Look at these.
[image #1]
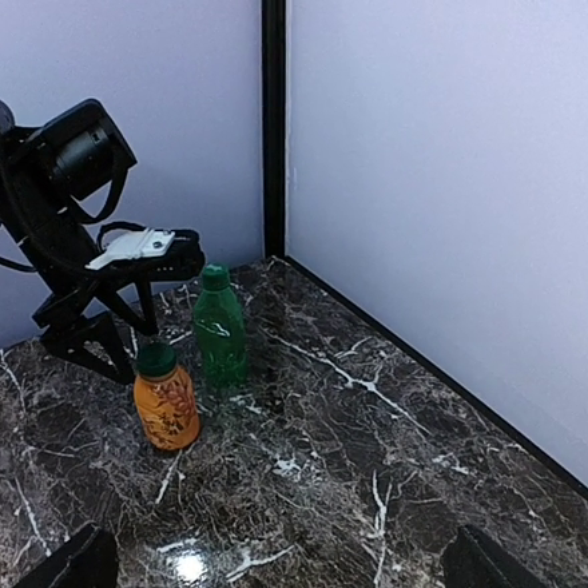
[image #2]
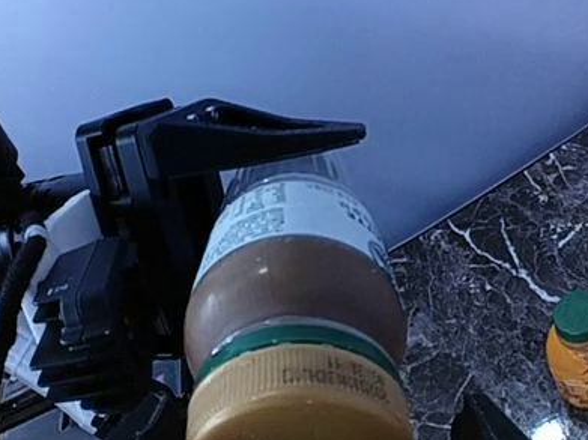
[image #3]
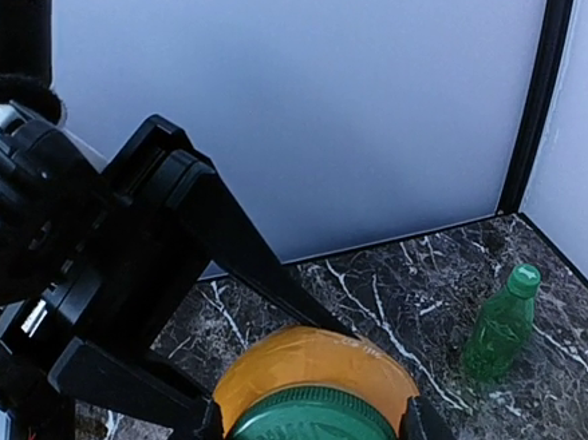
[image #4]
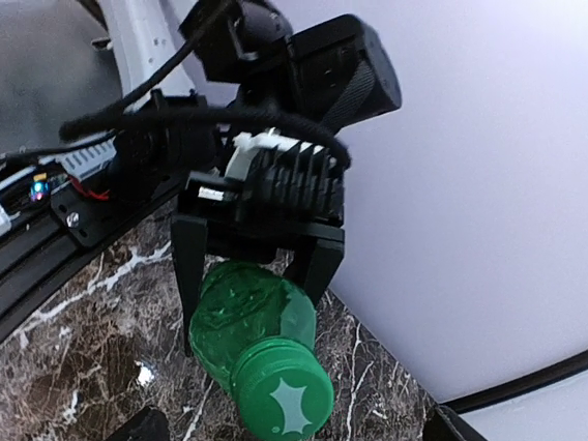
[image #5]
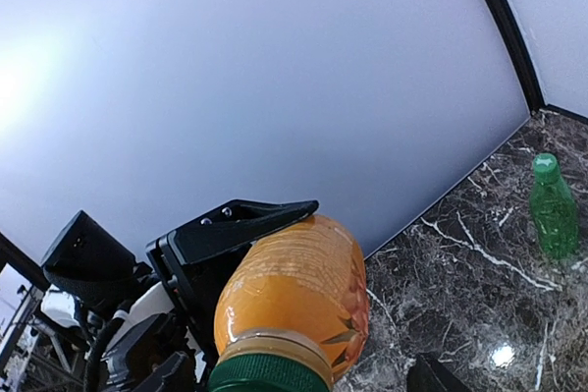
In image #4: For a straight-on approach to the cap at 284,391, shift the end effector 0.4 centimetres to the left and 1.2 centimetres up.
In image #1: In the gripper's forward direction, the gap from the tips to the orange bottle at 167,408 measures 30.3 centimetres.
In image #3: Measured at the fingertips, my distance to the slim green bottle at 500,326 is 39.2 centimetres.
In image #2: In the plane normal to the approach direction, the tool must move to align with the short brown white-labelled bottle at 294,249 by 0.5 centimetres to the left and 2.6 centimetres up.
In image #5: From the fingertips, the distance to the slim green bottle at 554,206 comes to 35.6 centimetres.
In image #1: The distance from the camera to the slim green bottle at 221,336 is 51.5 centimetres.
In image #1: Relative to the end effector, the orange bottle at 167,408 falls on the left.
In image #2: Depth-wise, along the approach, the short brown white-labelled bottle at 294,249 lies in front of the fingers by 2.4 centimetres.
